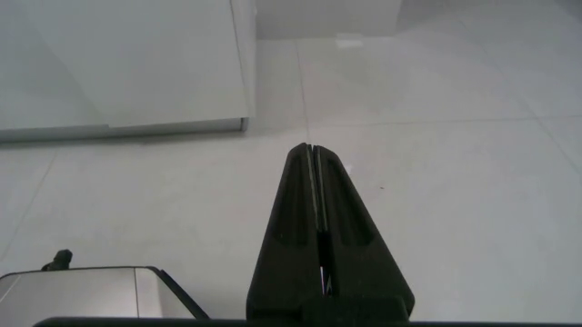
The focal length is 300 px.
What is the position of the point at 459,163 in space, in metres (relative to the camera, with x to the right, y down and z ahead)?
(0.484, -0.004, 0.844)

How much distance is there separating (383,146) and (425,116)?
0.642 ft

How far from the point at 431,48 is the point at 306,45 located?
0.484 m

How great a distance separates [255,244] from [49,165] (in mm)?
680

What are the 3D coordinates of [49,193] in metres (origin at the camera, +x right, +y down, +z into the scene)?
(-0.675, 0.077, 0.818)

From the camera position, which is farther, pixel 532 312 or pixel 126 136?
pixel 126 136

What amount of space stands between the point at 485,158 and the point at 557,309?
15.56 inches

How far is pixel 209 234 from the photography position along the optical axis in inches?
29.11

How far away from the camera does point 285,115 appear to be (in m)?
0.958

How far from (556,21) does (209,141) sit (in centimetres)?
150.2

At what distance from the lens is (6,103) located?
74.2cm

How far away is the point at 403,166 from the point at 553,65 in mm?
778

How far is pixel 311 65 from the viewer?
3.588 feet

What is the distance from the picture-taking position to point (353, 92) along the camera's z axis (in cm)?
101.5

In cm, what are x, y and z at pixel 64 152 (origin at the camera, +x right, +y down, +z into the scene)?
(-69.5, -4.1, 89.7)

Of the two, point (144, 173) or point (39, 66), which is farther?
point (144, 173)

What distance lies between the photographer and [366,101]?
989mm

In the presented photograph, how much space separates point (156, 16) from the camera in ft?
1.932

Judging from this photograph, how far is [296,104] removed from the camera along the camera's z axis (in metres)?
0.985

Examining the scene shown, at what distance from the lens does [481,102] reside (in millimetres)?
979

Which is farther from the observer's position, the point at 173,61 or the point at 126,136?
the point at 126,136
